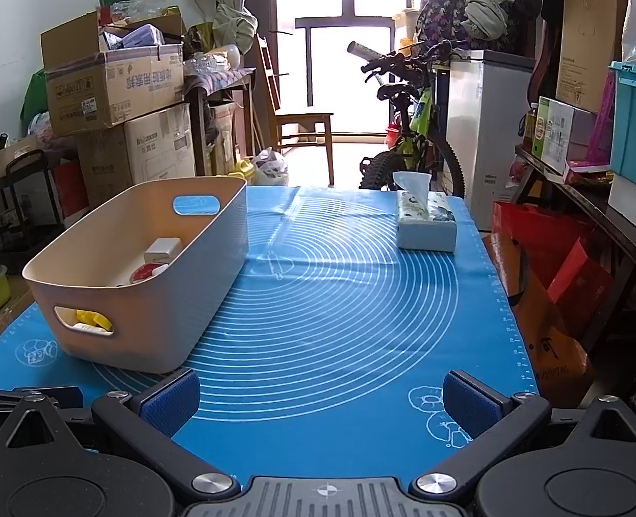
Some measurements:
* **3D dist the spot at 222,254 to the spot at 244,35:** 187.7 centimeters.
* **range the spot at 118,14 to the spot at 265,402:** 206.4 centimeters.
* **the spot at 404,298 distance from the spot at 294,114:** 192.4 centimeters.
